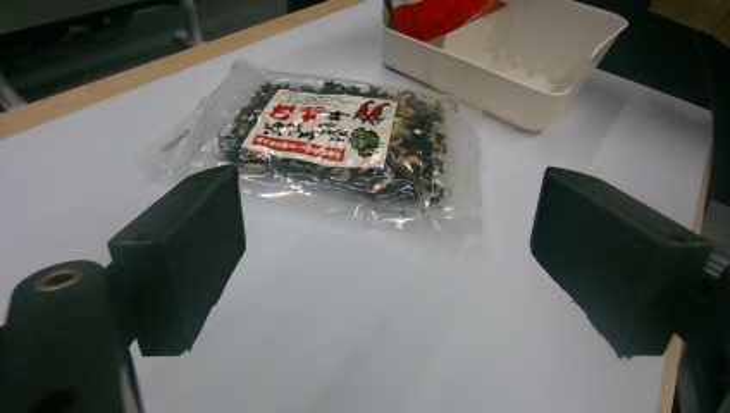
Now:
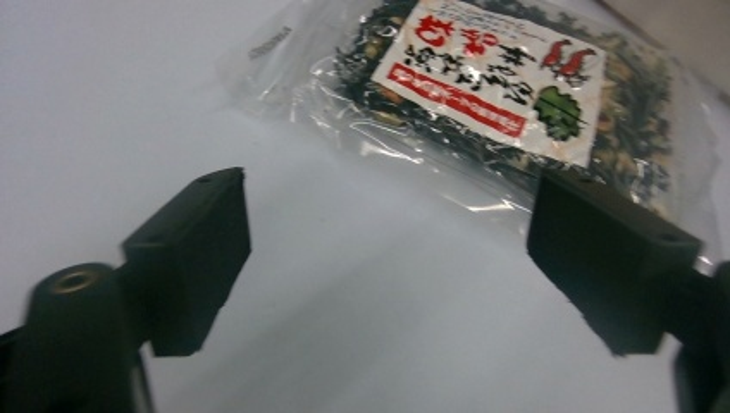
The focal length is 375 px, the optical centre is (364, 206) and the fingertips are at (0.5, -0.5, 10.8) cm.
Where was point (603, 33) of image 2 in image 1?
[398, 92]
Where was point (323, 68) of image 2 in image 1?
[210, 146]
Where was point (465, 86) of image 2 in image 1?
[304, 139]
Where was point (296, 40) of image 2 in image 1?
[193, 136]
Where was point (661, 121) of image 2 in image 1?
[438, 134]
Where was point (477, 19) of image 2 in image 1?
[312, 100]
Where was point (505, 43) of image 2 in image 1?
[329, 110]
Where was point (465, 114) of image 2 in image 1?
[306, 154]
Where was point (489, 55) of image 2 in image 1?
[319, 118]
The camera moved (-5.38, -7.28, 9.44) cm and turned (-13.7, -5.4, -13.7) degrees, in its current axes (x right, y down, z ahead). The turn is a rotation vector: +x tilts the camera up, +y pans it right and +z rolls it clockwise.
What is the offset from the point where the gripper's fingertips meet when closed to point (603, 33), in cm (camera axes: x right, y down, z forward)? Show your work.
In image 1: (398, 92)
Lens distortion: small
Corrected for the turn = (398, 92) rotated by (13.7, 5.4, 13.7) degrees = (481, 0)
Disparity in x = 481 - 603 = -122 px
Pixels from centre = 481 - 364 = 117 px
Depth = (focal length * move right - pixels from centre * move ahead) / disparity = (375 * (-5.38) - 117 * 9.44) / (-122) = (-2017.5 - 1104.48) / (-122) = -3121.98 / (-122) = 25.6 cm
Right of the camera: about 16.5 cm
Down from the camera: about -12.0 cm
Offset = (right, down, depth) - fingertips = (16.5, -12.0, 25.6) - (0.5, -0.5, 10.8) = (16.0, -11.5, 14.8) cm
Between the fingers? no
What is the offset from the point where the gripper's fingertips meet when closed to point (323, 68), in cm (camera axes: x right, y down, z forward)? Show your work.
In image 1: (210, 146)
Lens distortion: small
Corrected for the turn = (210, 146) rotated by (13.7, 5.4, 13.7) degrees = (269, 19)
Disparity in x = 269 - 323 = -54 px
Pixels from centre = 269 - 364 = -95 px
Depth = (focal length * move right - pixels from centre * move ahead) / disparity = (375 * (-5.38) - (-95) * 9.44) / (-54) = (-2017.5 - (-896.8)) / (-54) = -1120.7 / (-54) = 20.8 cm
Right of the camera = (x - centre x) * depth / focal length = (323 - 364) * 20.8 / 375 = -2.3 cm
Down from the camera = (y - centre y) * depth / focal length = (68 - 206) * 20.8 / 375 = -7.7 cm
Offset = (right, down, depth) - fingertips = (-2.3, -7.7, 20.8) - (0.5, -0.5, 10.8) = (-2.8, -7.2, 10.0) cm
Between the fingers? no
